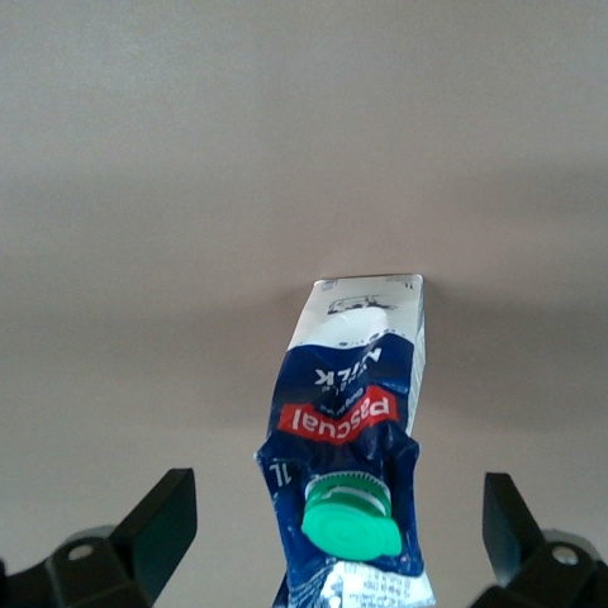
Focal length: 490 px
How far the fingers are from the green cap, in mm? 13 mm
